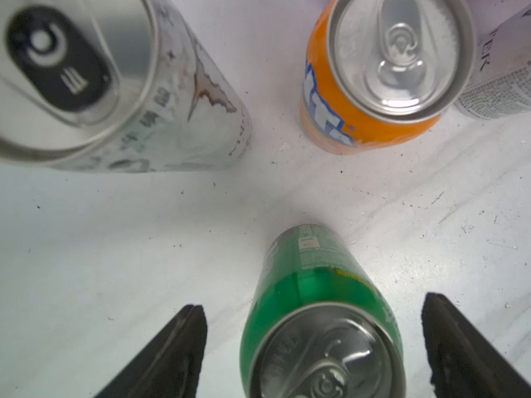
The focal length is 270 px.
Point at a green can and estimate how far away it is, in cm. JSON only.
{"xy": [321, 337], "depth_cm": 8.9}
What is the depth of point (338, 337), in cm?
8.9
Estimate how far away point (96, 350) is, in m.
0.195
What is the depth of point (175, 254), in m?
0.198
